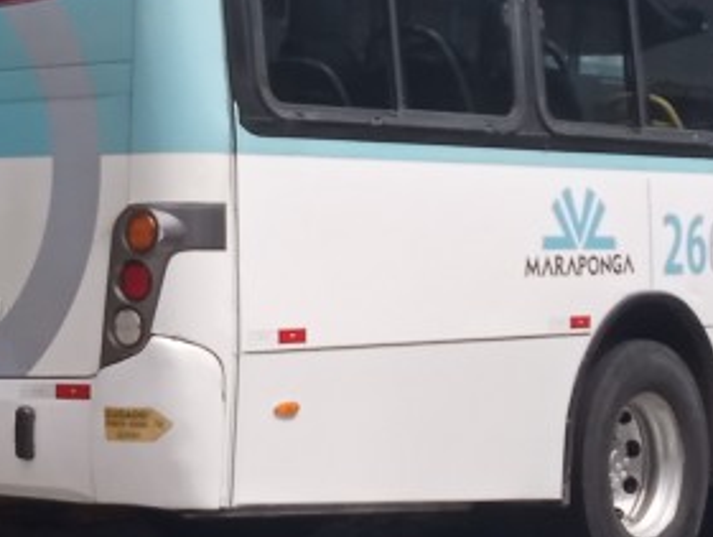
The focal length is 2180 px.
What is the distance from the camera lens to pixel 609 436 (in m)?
8.54

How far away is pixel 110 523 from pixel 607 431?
2515mm

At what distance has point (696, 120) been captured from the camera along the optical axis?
9.16 m

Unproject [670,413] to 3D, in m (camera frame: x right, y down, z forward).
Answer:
(1.29, 0.60, 8.92)

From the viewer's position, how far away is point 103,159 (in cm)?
706

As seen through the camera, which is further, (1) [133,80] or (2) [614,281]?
(2) [614,281]

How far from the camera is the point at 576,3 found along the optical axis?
851 cm

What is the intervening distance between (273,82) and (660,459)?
2.72 m

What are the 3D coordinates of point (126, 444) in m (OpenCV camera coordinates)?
(-0.72, 0.55, 6.93)

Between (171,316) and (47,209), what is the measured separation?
0.64 metres

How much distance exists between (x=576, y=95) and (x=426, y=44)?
925mm

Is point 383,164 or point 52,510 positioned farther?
point 52,510

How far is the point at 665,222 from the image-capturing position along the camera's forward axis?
8907 millimetres

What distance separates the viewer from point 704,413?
910 cm

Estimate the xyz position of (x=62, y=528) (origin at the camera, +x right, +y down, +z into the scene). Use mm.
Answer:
(-1293, 1143, 9720)

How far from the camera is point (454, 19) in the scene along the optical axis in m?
7.91

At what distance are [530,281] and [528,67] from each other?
81 centimetres

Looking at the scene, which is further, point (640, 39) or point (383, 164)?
point (640, 39)

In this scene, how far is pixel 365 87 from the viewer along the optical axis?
7.51 meters

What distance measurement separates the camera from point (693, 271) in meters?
9.06

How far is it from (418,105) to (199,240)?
1.18 metres
